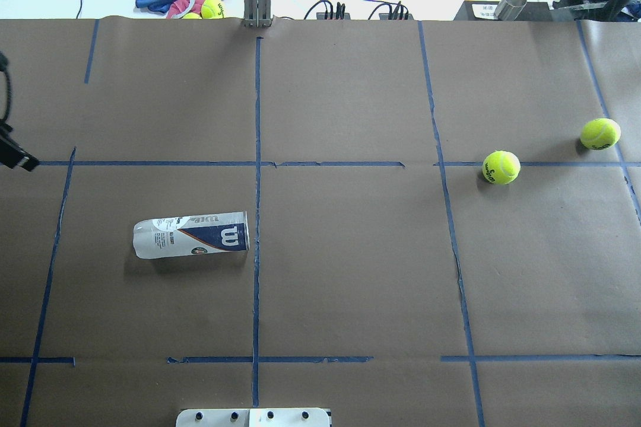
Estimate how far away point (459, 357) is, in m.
0.760
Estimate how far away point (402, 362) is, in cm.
75.7
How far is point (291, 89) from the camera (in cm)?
97.2
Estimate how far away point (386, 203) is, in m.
0.864
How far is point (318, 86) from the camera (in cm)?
97.3
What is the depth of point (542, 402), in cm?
73.6
